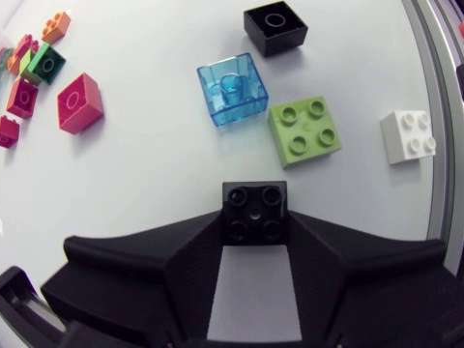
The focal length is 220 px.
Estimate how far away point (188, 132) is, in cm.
12.9
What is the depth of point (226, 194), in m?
0.105
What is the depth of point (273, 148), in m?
0.129
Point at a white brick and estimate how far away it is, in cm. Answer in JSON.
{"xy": [409, 135], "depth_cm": 11.2}
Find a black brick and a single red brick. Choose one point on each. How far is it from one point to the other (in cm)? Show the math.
Black brick: at (255, 207), depth ≈ 10.3 cm
Single red brick: at (81, 101), depth ≈ 11.5 cm
Difference in the image plane ≈ 13.7 cm
Depth difference = 11.5 - 10.3 = 1.2 cm
Total distance = √(difference in the image plane² + depth difference²) = √(13.7² + 1.2²) = 13.8 cm
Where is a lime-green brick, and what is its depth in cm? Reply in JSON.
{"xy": [304, 130], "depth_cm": 11.2}
